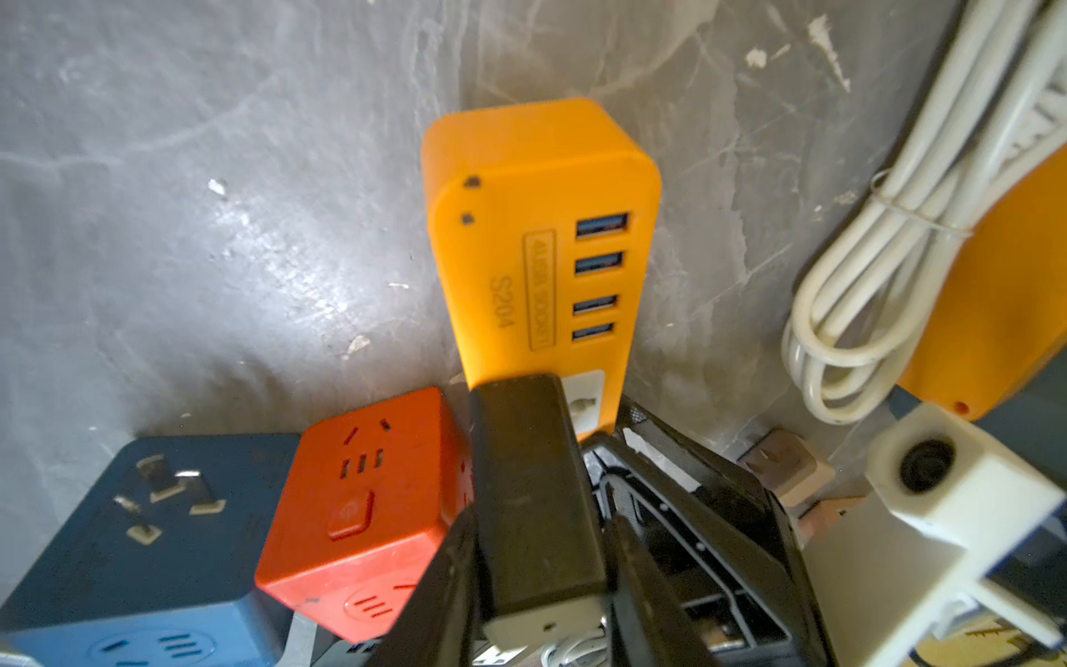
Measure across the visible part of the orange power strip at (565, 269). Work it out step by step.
True size ≈ 4.8 cm
Endpoints: (440, 282), (647, 262)
Size in pixels = sqrt((647 - 440)^2 + (282 - 262)^2) = 208 px
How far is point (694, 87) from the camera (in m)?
0.117
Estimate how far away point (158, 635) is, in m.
0.112
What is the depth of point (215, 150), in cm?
10.0
